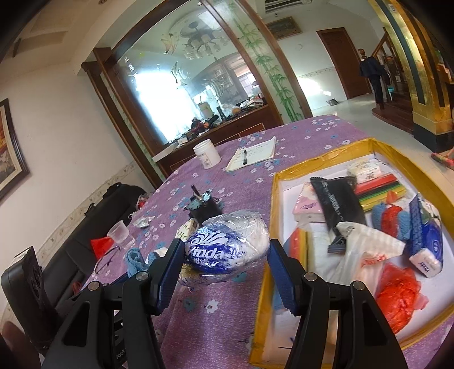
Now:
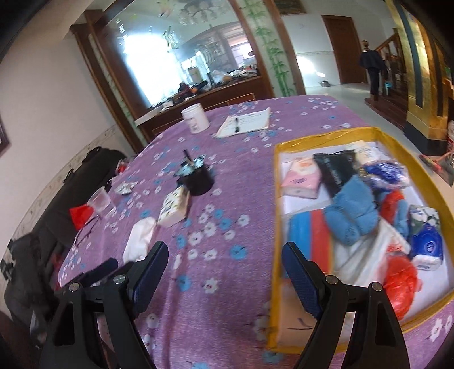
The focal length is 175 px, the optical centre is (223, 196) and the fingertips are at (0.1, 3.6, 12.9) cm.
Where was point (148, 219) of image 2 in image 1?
[162, 249]
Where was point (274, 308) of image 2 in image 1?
[258, 322]
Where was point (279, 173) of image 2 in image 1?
[279, 200]
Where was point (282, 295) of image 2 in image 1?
[273, 315]
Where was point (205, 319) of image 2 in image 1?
[204, 336]
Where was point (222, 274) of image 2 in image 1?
[223, 296]
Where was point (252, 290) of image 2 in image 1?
[249, 310]
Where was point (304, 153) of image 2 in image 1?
[303, 178]
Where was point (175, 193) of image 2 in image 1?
[185, 225]
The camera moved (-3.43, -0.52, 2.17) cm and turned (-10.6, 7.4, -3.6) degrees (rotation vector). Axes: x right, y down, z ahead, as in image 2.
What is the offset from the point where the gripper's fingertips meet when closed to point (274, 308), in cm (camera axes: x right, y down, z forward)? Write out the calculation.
In image 1: (258, 322)
Lens distortion: too large to triangulate
Depth by eye ~ 12.0 cm
Right of the camera ~ 4.2 cm
Down from the camera ~ 9.4 cm
Offset = (right, down, depth) - fingertips = (4.2, 9.4, 12.0) - (0.1, 3.6, 12.9) = (4.1, 5.8, -0.9) cm
If I closed now, would that point be between the fingertips? no
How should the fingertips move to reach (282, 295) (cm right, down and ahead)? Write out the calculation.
In image 1: (273, 315)
Lens distortion: significant, but it mostly cancels in the depth
Without the rotation = (273, 315) rotated by (10.6, -7.4, 3.6) degrees = (240, 272)
Shift in x = 240 - 282 = -42 px
Pixels from centre = 240 - 223 = 17 px
Depth = (focal length * move right - pixels from centre * move ahead) / shift = (175 * (-3.43) - 17 * 2.17) / (-42) = (-600.25 - 36.89) / (-42) = -637.14 / (-42) = 15.2 cm
Right of the camera ~ 6.1 cm
Down from the camera ~ 10.2 cm
Offset = (right, down, depth) - fingertips = (6.1, 10.2, 15.2) - (0.1, 3.6, 12.9) = (6.0, 6.6, 2.3) cm
If I closed now, would that point be between the fingertips? no
